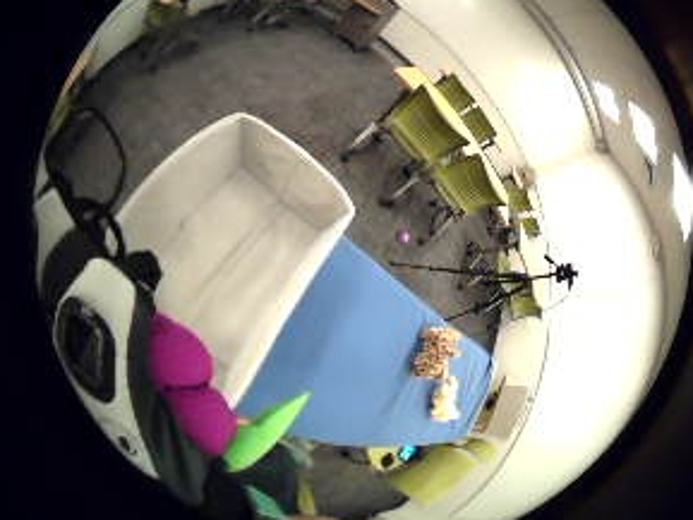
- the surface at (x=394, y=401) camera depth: 0.372 meters
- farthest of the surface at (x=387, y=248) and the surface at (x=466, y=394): the surface at (x=387, y=248)
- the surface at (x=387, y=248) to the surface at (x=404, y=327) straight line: 0.903 meters
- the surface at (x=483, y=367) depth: 0.505 meters
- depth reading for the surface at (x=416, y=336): 0.428 meters
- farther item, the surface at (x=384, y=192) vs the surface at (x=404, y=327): the surface at (x=384, y=192)
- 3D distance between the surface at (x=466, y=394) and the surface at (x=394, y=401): 0.333 meters
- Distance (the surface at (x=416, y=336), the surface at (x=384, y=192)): 1.202 meters
